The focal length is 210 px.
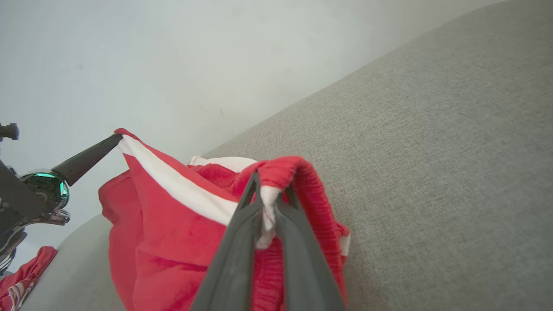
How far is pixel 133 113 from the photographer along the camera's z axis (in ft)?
1.673

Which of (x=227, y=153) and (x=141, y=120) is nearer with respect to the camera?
(x=227, y=153)

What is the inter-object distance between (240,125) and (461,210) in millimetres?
481

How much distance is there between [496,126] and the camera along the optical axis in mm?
132

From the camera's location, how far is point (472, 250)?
0.099 meters

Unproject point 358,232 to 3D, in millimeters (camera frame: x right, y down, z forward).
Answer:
(50, 38, 132)

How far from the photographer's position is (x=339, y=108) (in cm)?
23.8

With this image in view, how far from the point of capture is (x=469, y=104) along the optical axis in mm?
154

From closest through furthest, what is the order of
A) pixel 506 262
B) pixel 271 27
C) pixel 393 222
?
pixel 506 262
pixel 393 222
pixel 271 27

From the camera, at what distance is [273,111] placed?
1.671 ft

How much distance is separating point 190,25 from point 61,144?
499 millimetres

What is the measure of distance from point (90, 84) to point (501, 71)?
0.682 meters

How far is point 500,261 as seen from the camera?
0.091 m

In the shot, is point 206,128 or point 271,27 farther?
point 206,128

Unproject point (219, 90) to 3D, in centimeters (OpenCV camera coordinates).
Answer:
(-13.1, -18.2, 47.9)

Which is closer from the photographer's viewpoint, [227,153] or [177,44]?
[227,153]

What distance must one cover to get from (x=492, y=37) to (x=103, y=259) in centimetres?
52.4

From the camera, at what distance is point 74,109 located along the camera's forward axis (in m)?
0.501

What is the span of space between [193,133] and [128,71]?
18.6 cm

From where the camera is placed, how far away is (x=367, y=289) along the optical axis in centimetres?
11.0

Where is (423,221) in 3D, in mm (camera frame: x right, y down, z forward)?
(81, 28, 118)

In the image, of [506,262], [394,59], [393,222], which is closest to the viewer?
[506,262]

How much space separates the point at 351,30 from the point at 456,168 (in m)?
0.393
